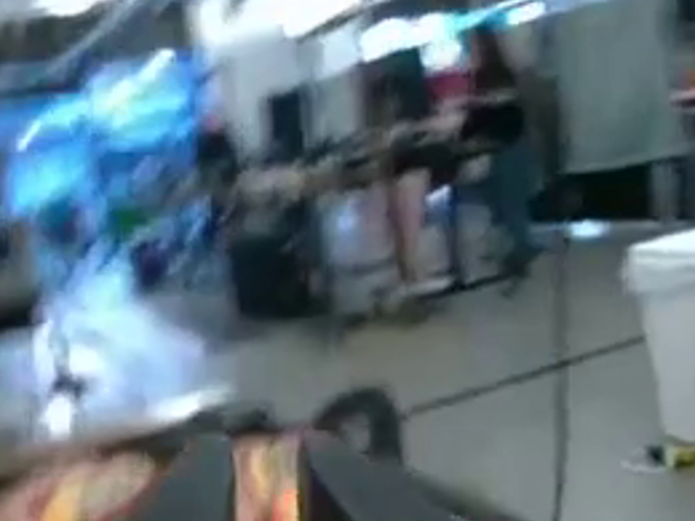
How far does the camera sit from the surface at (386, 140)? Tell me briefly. 5.08 m, roughly.
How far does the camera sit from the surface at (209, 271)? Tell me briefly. 5.16 m, roughly.
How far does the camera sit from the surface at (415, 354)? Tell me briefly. 4.38 m, roughly.
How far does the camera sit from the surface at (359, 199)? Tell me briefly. 5.07 m, roughly.
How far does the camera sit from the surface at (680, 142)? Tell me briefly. 4.67 m, roughly.
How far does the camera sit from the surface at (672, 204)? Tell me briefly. 4.70 m, roughly.
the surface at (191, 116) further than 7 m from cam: no
